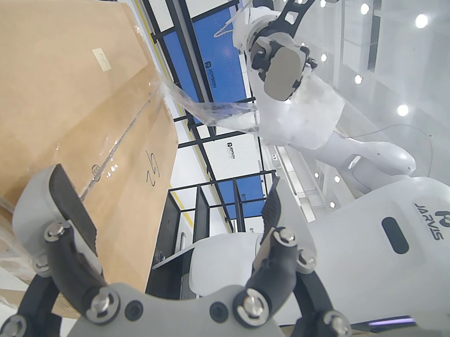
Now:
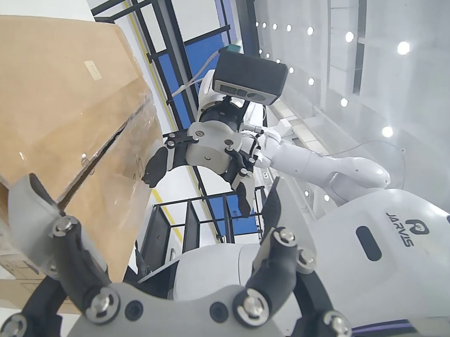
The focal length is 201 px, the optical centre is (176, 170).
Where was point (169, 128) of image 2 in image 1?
[177, 113]
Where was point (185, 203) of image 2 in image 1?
[194, 188]
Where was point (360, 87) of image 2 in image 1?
[375, 63]
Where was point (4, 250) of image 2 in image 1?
[23, 268]
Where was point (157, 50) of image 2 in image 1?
[161, 29]
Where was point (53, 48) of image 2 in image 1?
[58, 34]
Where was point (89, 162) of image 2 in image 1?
moved
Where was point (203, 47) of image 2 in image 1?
[211, 23]
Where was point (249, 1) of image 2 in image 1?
out of view
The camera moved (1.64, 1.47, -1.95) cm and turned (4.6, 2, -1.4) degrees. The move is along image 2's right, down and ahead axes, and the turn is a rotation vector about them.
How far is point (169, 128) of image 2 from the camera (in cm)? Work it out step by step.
Match in image 1: (177, 113)
Lens distortion: small
With the camera's turn undone = (177, 113) rotated by (-4.6, -2, 1.4) degrees = (171, 130)
Parallax in x = 171 - 169 = 2 px, too small to triangulate
Depth ≈ 326.2 cm
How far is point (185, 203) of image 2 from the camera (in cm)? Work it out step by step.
Match in image 1: (194, 188)
Lens distortion: small
With the camera's turn undone = (194, 188) rotated by (-4.6, -2, 1.4) degrees = (186, 205)
Parallax in y = 205 - 203 = 2 px, too small to triangulate
Depth ≈ 282.5 cm
